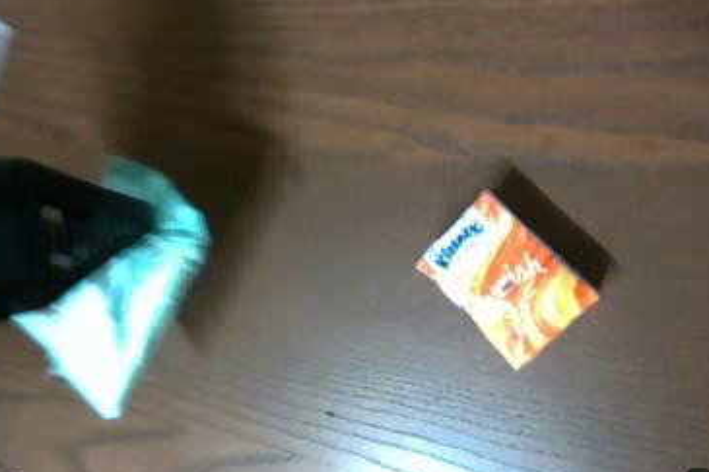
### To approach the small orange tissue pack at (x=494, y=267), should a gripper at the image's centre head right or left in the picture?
right

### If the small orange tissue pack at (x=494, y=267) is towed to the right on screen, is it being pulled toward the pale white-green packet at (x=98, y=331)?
no

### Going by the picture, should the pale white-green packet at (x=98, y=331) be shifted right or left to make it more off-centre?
left

